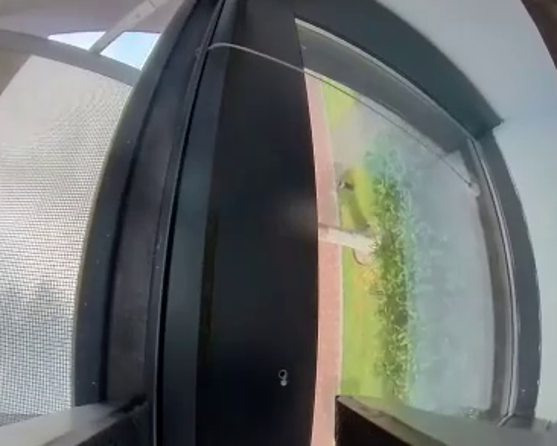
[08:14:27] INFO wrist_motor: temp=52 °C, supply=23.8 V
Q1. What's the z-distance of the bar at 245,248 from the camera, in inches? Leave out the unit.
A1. 4.2

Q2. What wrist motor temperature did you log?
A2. The wrist motor temperature in the log is 52 °C.

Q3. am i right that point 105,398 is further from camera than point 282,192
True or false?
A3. false

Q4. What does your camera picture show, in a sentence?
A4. It shows a close view of a dark-framed window or door with a mesh screen on the left and a view of greenery through the glass on the right.

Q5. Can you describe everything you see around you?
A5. I'm looking at a dark frame that runs up the middle of my view, with a thin cord or wire stretching from near its top across to the right. To the right of it, a glass pane in a dark frame shows green grass, leafy plants and a reddish strip outside. On the left there is a pale mesh screen, and a light-coloured wall is visible at the far right.

